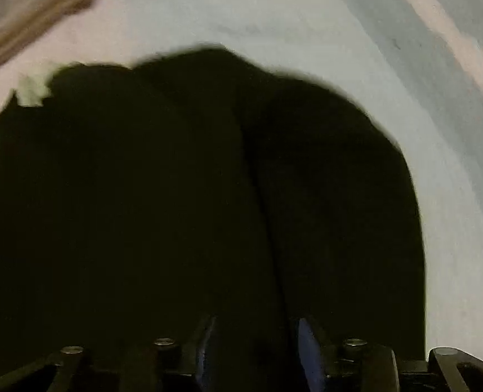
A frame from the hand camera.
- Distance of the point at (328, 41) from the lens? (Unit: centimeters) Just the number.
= 30.9
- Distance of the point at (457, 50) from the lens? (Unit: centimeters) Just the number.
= 26.1
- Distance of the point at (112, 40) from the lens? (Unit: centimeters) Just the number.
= 43.8
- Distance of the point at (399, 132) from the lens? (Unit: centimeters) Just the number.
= 25.4
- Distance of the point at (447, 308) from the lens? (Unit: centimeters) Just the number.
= 19.9
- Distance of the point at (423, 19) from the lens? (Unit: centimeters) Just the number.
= 28.3
